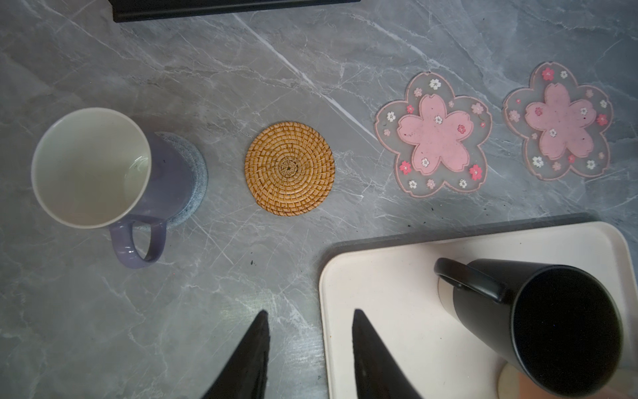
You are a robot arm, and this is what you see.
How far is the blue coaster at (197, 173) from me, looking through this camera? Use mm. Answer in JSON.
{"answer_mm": 260}
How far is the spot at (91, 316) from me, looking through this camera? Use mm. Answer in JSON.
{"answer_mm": 243}
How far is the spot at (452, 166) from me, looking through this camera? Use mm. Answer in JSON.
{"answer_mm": 283}
